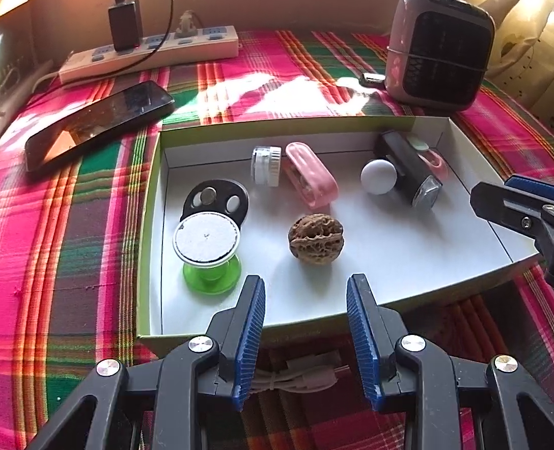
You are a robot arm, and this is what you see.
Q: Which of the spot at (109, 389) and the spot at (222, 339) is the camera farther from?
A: the spot at (222, 339)
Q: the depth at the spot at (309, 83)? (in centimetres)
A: approximately 32.8 centimetres
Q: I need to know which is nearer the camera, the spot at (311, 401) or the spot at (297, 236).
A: the spot at (311, 401)
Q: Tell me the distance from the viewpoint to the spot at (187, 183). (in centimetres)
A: approximately 22.1 centimetres
